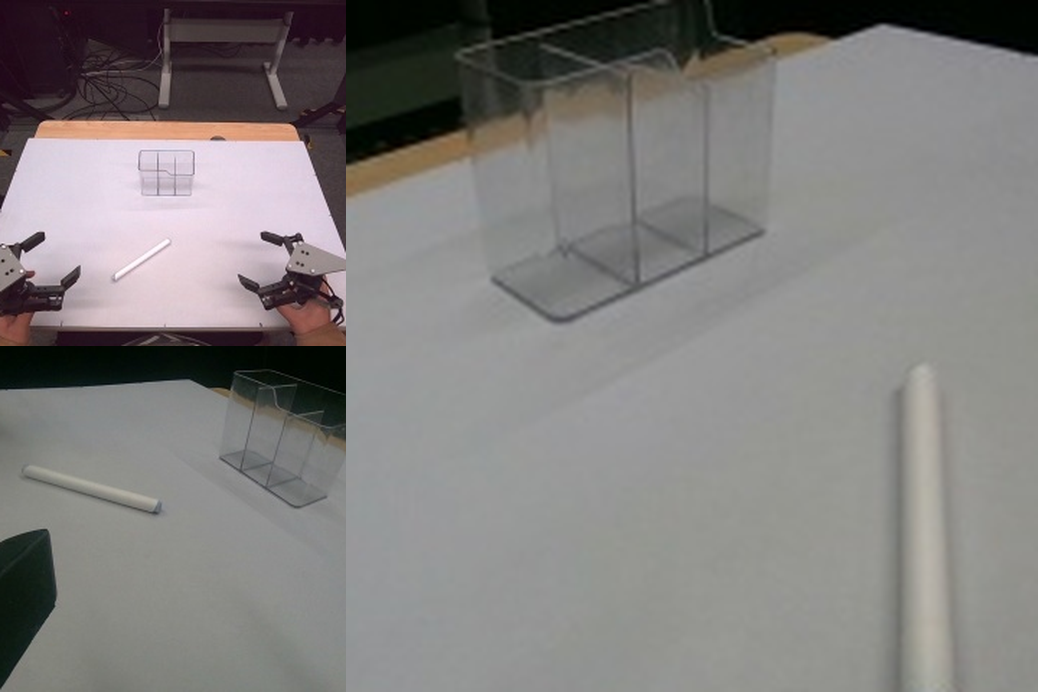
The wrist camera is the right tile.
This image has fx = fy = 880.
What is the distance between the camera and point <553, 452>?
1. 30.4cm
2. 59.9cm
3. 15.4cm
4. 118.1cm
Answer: 1
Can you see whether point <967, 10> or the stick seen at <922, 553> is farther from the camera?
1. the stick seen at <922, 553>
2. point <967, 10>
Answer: 2
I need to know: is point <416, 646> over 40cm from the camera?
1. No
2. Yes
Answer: 1
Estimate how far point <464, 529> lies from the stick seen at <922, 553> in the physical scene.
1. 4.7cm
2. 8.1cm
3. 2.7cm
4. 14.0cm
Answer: 4
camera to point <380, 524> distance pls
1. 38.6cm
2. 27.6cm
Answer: 2
